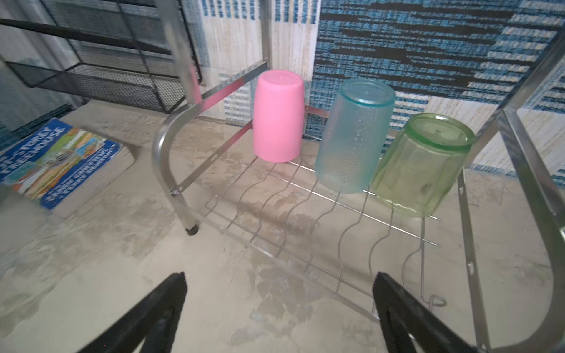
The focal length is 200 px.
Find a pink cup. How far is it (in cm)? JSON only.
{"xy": [279, 93], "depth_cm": 24.1}
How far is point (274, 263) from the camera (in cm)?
25.8
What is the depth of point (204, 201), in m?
0.321
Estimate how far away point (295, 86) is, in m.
0.243
